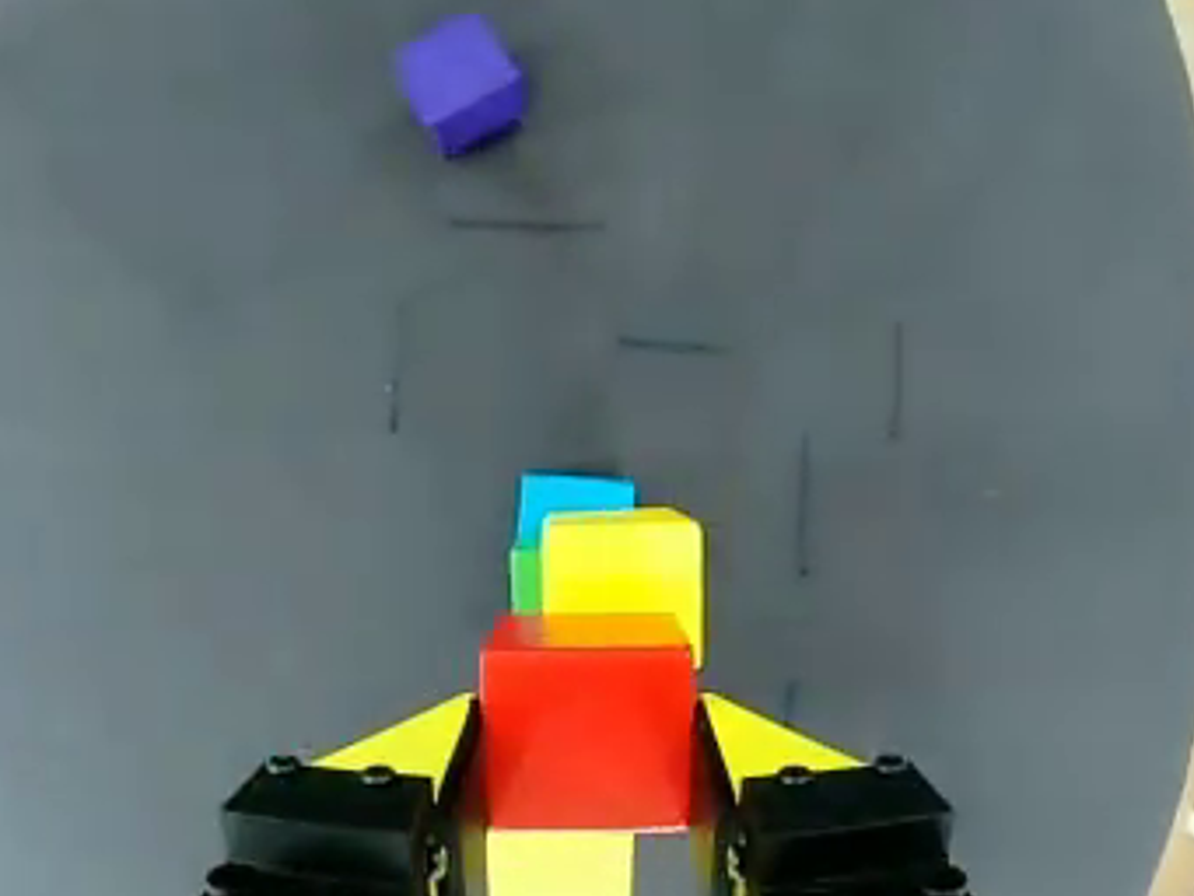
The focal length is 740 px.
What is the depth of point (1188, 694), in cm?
24.4
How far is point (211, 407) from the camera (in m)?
0.218
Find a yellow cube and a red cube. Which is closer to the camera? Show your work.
Yellow cube: at (625, 565), depth ≈ 13.8 cm
Red cube: at (589, 715), depth ≈ 9.7 cm
Compare the depths: 9.7 < 13.8
Answer: red cube
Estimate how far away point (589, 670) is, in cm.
9.8
